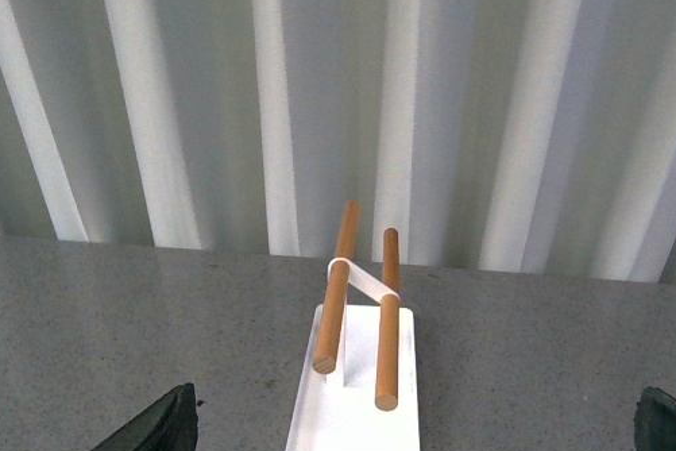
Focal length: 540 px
What distance lies between the tray near (348, 435) and the tips of the gripper? The tray near (348, 435) is 36.8 cm away.
